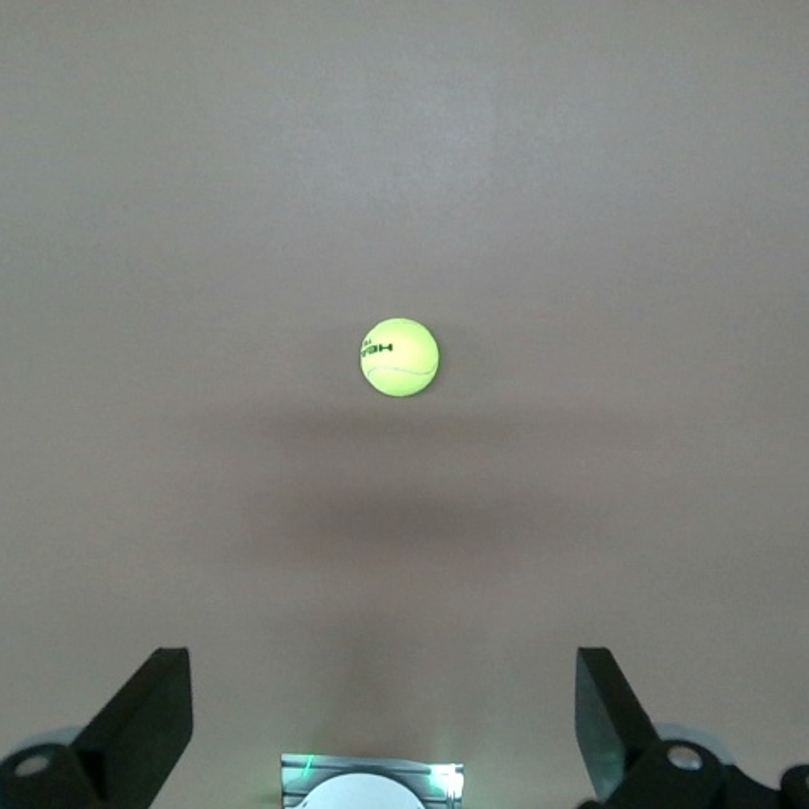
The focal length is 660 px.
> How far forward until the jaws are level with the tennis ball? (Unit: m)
Roughly 0.371 m
